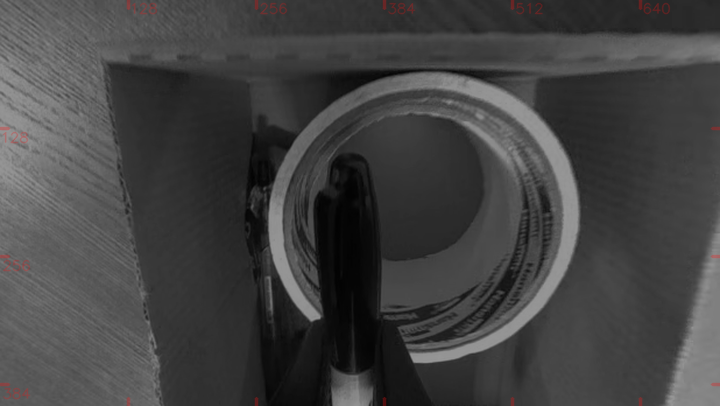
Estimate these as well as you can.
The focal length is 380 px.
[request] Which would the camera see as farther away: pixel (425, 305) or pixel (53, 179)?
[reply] pixel (53, 179)
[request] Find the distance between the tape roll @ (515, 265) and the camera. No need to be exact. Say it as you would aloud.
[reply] fourteen centimetres
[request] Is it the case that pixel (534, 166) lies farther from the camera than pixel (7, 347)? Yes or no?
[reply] no
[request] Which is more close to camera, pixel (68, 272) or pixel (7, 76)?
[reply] pixel (7, 76)
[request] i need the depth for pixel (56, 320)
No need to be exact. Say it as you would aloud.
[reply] twenty-one centimetres
